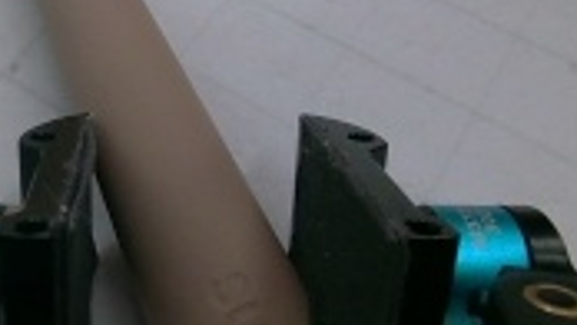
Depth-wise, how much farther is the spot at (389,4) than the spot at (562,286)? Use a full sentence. Seen from the camera, the spot at (389,4) lies further off than the spot at (562,286) by about 6.1 cm.
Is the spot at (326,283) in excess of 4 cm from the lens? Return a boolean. True
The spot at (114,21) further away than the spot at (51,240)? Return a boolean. True
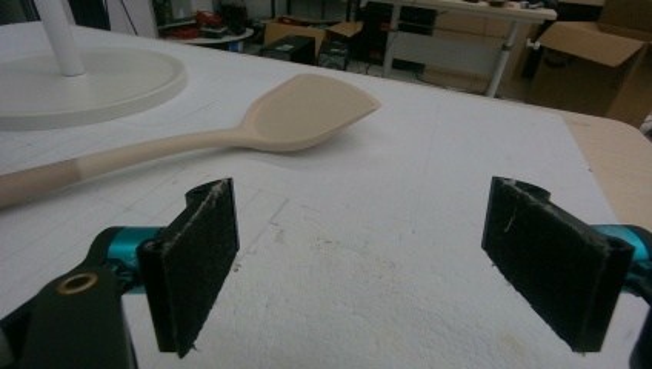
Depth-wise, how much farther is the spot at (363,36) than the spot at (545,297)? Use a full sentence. Seen from the camera, the spot at (363,36) lies further off than the spot at (545,297) by about 249.3 cm.
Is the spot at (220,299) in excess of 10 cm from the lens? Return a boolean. True
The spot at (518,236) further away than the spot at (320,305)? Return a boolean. False
